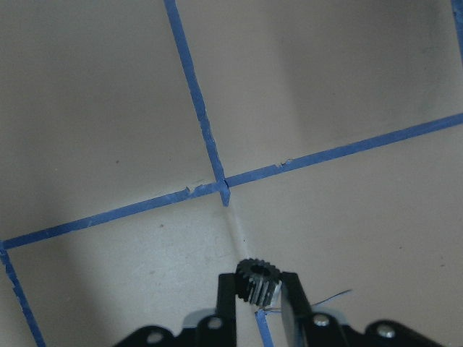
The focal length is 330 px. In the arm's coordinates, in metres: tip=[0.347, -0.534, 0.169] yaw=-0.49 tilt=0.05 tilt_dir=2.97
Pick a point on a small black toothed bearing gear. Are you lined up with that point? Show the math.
Small black toothed bearing gear: at (256, 276)
Going straight down, the gripper lands at: (258, 296)
Offset right in the picture ~ 0.000 m
Offset up in the picture ~ 0.013 m
Picture right, in the arm's axes = (cos(yaw), sin(yaw)) = (cos(-0.49), sin(-0.49)) = (0.882, -0.471)
Picture up, in the arm's axes = (-sin(yaw), cos(yaw)) = (0.471, 0.882)
Move = offset right * picture right + offset up * picture up = 0.000 * (0.882, -0.471) + 0.013 * (0.471, 0.882) = (0.006, 0.011) m
New position = tip + move = (0.347, -0.534) + (0.006, 0.011) = (0.353, -0.523) m
Length of the move = sqrt(0.006**2 + 0.011**2) = 0.013 m
Lined up (within 0.02 m)? 0.013 < 0.02, so yes
